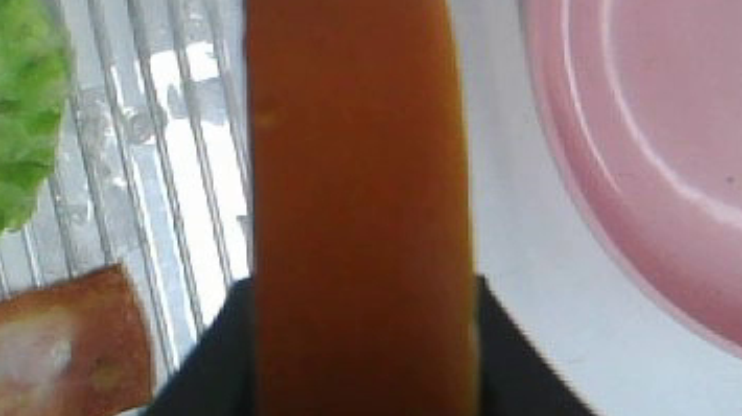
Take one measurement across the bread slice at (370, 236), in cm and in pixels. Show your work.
Actual size ~ 1.8 cm
Endpoints: (254, 240), (471, 234)
Apparent size = sqrt((471 - 254)**2 + (240 - 234)**2) = 217 px
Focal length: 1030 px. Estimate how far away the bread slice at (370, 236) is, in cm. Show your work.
Distance from the camera = focal length * actual size / apparent size = 1030 * 1.8 / 217 = 8.5 cm
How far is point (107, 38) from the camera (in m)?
0.301
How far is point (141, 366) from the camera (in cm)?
30.6
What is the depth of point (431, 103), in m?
0.082
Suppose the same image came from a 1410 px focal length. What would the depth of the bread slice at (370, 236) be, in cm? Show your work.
Distance from the camera = focal length * actual size / apparent size = 1410 * 1.8 / 217 = 11.7 cm
